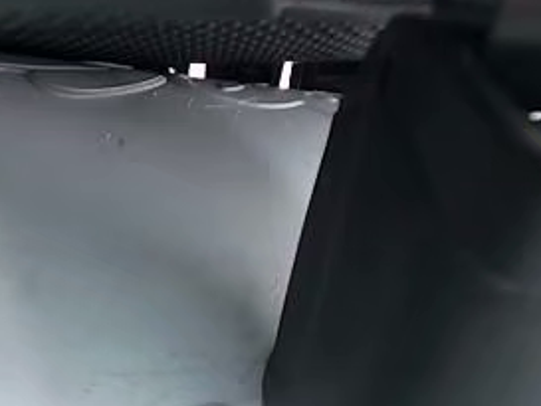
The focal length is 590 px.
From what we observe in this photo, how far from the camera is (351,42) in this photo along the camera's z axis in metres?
0.076

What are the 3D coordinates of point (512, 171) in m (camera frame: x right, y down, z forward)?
(0.016, -0.002, 0.044)

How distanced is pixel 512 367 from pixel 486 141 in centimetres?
1.8

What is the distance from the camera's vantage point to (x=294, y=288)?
2.71 inches

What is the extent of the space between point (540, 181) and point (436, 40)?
0.55 inches

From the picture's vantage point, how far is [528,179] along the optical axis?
0.143 feet

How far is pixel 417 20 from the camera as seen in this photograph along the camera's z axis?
5.1cm

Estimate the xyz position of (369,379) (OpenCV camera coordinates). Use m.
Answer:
(0.009, 0.016, 0.056)

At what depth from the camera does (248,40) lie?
0.079 metres

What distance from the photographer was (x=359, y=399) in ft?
0.189

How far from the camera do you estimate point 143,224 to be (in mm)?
79

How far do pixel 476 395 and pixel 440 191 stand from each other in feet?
0.057

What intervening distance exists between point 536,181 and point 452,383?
0.018m

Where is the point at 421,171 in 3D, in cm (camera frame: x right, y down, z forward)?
(1.2, -0.3, 5.0)

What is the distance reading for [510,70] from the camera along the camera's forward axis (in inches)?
1.94

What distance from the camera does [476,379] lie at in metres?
0.051
